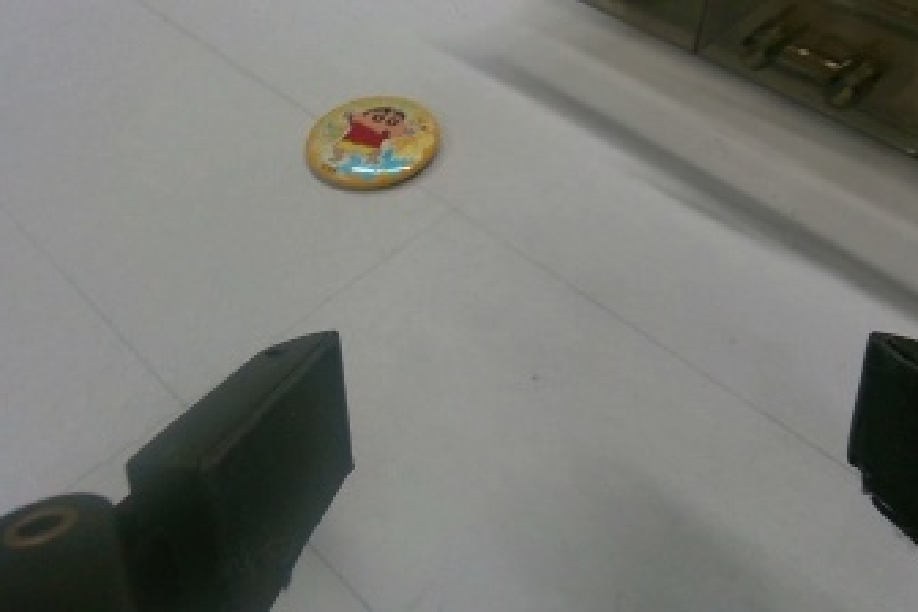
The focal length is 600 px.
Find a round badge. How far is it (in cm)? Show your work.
Position in the image: (370, 146)
Opposite edges: (307, 142), (438, 142)
Apparent size = 438 - 307 = 131 px
Actual size ≈ 4.3 cm
Depth = focal length · actual size / apparent size = 600 · 4.3 / 131 = 19.7 cm
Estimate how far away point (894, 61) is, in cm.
15.8
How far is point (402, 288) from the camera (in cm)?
16.7
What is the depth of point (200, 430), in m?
0.066
